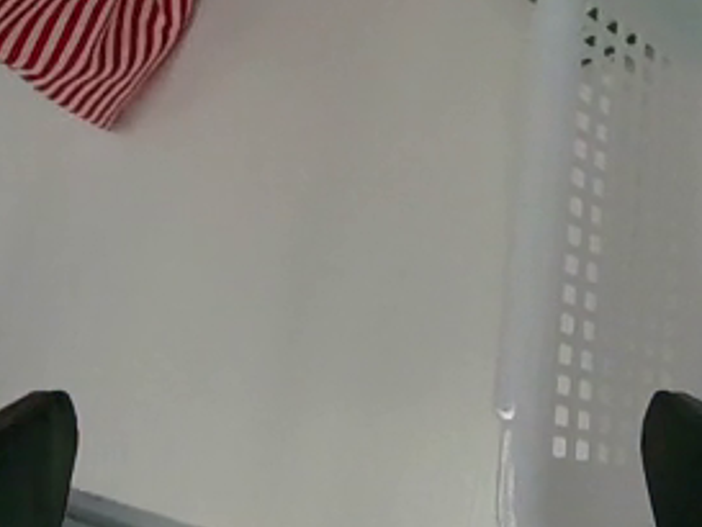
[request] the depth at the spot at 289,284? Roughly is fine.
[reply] ~0.51 m
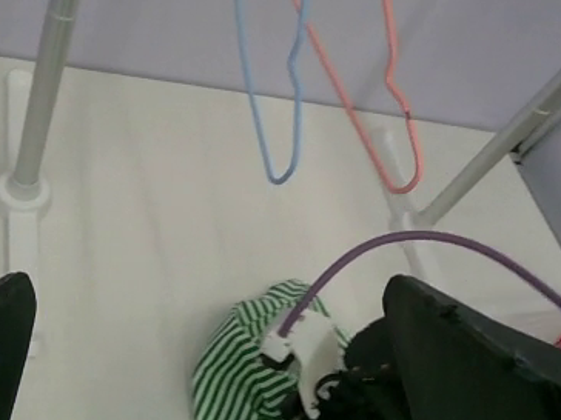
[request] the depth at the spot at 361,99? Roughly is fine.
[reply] ~0.97 m
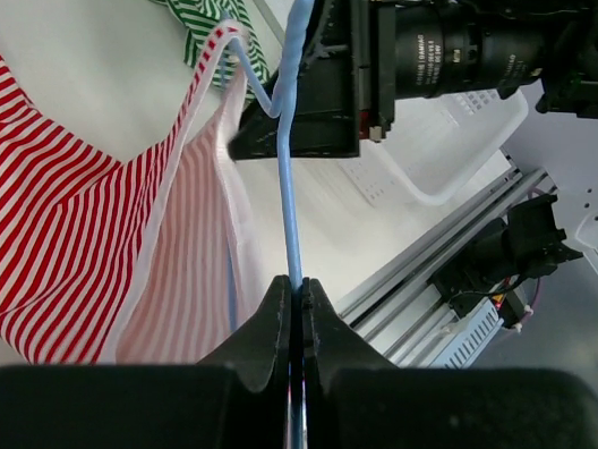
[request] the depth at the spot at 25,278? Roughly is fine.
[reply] ~0.35 m
